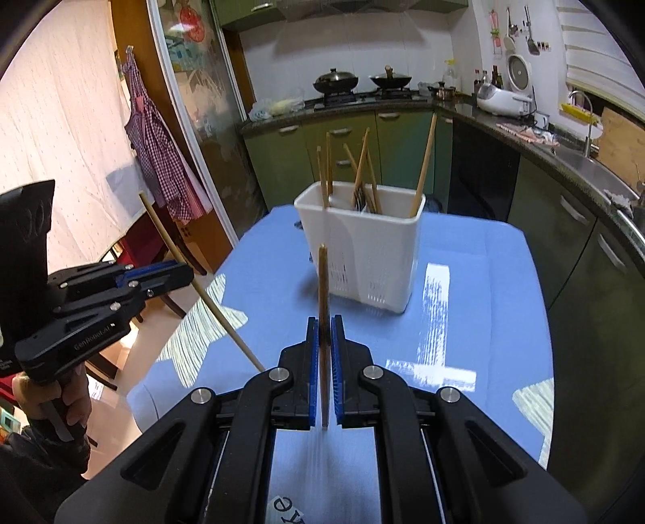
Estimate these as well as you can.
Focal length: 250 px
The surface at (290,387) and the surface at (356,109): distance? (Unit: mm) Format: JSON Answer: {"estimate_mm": 1603}
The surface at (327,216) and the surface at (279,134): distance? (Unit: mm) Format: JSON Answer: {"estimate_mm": 1440}
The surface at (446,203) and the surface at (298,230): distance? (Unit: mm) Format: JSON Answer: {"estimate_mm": 1352}
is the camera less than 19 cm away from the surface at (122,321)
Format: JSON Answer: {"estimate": true}
